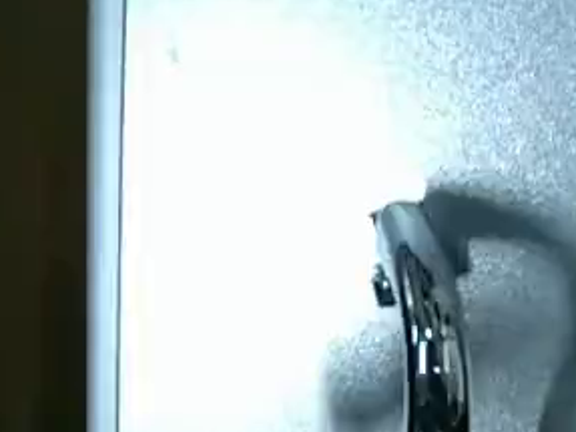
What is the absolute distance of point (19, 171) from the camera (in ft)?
1.294

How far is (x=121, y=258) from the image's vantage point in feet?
0.634

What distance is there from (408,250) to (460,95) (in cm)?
3.7

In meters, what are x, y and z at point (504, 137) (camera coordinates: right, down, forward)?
(0.046, -0.017, 0.160)

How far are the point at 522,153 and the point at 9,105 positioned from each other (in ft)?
0.959

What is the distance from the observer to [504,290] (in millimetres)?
166

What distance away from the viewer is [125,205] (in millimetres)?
190

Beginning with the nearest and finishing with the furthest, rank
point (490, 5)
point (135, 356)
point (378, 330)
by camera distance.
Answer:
point (490, 5) < point (378, 330) < point (135, 356)

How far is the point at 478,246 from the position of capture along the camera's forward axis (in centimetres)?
16.6

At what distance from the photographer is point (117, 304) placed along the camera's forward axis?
0.197 m

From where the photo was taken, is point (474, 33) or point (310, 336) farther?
point (310, 336)

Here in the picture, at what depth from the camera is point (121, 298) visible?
0.196 meters

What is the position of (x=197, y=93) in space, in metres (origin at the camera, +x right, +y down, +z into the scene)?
(-0.019, -0.027, 0.177)

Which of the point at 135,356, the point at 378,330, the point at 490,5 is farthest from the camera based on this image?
the point at 135,356

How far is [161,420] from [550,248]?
4.17 inches

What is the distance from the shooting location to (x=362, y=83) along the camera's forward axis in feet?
0.543

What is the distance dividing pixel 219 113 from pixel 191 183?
0.058 ft

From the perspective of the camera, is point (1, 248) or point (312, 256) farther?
point (1, 248)

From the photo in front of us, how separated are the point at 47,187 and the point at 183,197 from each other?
0.225m

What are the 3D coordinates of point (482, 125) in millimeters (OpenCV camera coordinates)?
(41, -19, 160)

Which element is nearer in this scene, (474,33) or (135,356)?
(474,33)

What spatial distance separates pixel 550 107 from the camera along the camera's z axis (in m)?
0.156

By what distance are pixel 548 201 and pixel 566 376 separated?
4.0 cm
